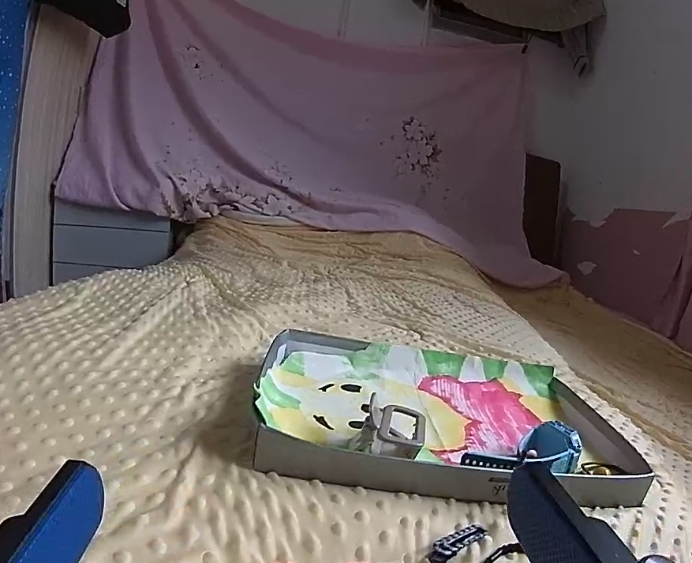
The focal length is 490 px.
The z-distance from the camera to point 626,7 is 147 cm.
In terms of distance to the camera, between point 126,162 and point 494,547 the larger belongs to point 126,162.
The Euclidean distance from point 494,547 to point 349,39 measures 195 cm.
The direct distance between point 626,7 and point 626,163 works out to 67 cm.
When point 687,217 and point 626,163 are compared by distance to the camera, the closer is point 687,217.
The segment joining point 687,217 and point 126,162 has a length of 175 cm.
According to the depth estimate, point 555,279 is 161 cm from the camera.
